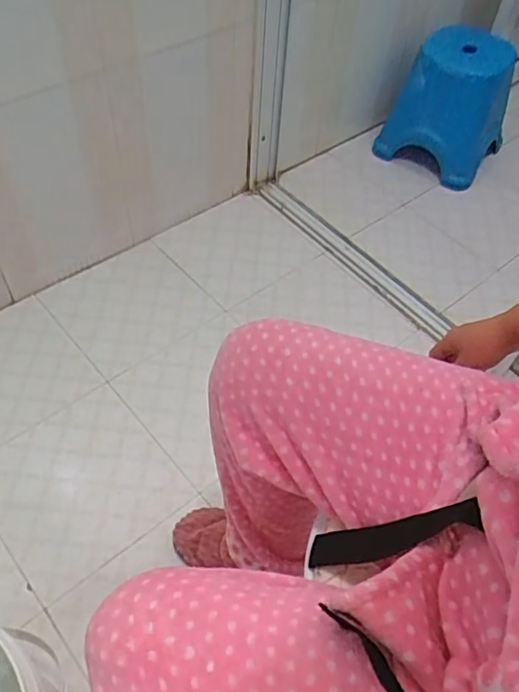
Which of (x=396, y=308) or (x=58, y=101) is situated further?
(x=396, y=308)

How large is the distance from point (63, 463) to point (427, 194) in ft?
3.753

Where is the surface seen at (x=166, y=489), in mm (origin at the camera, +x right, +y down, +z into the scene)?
(-166, 257, 1040)

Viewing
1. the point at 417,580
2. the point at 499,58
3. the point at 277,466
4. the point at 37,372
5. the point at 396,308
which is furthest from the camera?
the point at 499,58

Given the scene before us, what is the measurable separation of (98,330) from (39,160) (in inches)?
14.08

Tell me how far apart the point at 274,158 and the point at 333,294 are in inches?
18.27

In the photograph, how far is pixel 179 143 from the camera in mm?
1409

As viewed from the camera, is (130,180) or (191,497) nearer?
(191,497)

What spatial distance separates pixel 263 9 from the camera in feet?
4.178

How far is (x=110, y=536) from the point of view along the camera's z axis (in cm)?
97.9

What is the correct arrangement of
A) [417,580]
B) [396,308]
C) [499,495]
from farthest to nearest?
[396,308]
[417,580]
[499,495]

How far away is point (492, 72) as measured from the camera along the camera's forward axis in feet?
4.828

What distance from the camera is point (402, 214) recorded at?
60.54 inches

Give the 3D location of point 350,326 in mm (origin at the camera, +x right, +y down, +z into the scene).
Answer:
(203, -43, 1314)

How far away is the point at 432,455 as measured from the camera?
50.8 centimetres

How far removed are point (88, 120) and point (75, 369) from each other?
50.6 cm

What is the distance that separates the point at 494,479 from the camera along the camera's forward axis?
1.083ft

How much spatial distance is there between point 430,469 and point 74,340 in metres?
0.913

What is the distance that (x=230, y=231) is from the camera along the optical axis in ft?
4.909

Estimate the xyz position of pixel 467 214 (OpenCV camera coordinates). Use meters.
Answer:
(0.552, -0.349, 1.561)

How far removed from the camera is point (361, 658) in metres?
0.398

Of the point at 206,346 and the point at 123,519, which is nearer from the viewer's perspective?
the point at 123,519

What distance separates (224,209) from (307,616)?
123.1 cm
